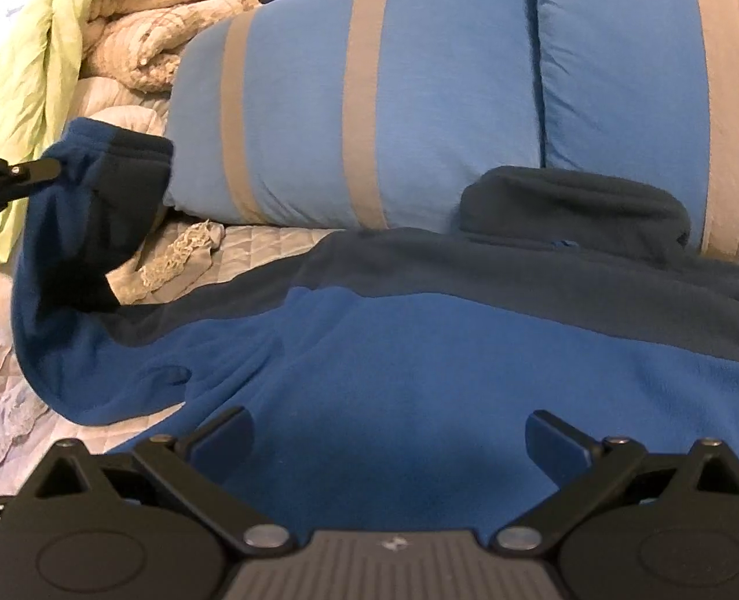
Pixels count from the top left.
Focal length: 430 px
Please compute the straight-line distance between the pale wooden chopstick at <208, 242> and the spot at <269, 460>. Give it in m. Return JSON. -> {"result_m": null}
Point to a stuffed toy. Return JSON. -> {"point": null}
Please determine whether the spot at <309, 52> is closer to the camera than the quilted bedspread at <256, 253>. Return JSON. -> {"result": true}
Do you see a blue fleece jacket anywhere? Return JSON. -> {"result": true}
